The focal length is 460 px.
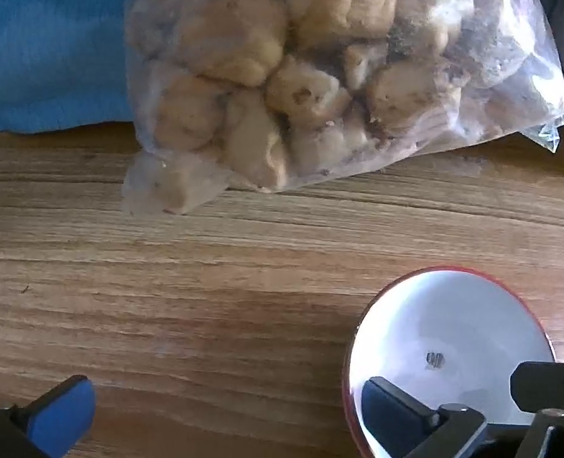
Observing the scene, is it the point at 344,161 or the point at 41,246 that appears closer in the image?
the point at 344,161

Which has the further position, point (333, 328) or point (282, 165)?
point (333, 328)

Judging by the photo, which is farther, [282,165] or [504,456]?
[282,165]

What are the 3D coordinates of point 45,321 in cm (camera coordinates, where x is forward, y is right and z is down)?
(17.5, -10.1, 3.9)

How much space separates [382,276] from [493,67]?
4.27 inches

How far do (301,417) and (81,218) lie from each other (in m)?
0.135

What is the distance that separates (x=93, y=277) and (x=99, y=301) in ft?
0.041

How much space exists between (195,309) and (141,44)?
10.7cm

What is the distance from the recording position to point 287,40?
117mm

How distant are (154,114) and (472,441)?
12.3 cm

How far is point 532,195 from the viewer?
23.8 centimetres

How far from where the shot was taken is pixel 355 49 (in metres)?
0.116

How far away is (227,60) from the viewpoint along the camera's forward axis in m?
0.121

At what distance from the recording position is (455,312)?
0.557 feet

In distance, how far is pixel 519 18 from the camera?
0.392 ft

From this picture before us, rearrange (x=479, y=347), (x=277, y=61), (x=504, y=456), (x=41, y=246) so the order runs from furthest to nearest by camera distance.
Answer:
(x=41, y=246)
(x=479, y=347)
(x=277, y=61)
(x=504, y=456)

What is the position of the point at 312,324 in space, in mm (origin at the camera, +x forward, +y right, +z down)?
(187, 13, 39)

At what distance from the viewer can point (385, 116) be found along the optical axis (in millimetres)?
126

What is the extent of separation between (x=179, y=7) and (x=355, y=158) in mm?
68

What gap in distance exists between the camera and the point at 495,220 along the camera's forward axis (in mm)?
225

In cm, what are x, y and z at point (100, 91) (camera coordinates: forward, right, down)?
(19.8, -8.3, -6.6)

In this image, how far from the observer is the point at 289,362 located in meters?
0.178

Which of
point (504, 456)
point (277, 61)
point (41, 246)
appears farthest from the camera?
point (41, 246)
